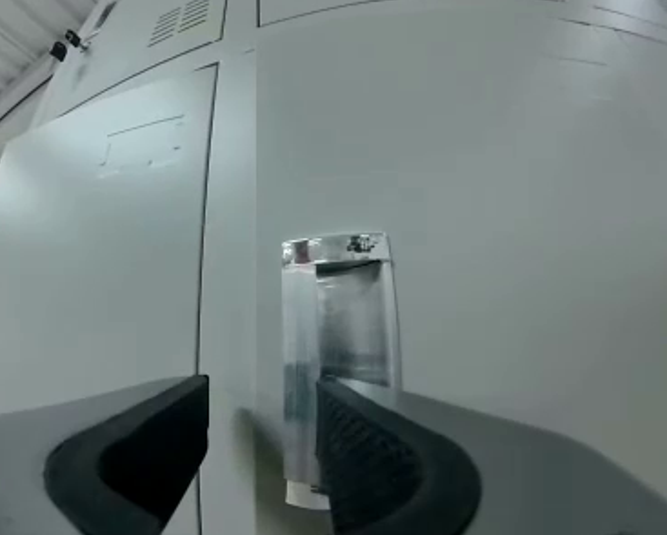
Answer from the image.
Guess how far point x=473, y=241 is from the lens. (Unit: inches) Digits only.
4.6
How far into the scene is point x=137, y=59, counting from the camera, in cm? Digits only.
17.1
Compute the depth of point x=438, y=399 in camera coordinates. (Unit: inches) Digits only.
4.1
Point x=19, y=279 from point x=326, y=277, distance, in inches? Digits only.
8.9
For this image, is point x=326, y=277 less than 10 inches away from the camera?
yes
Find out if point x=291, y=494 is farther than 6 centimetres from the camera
yes
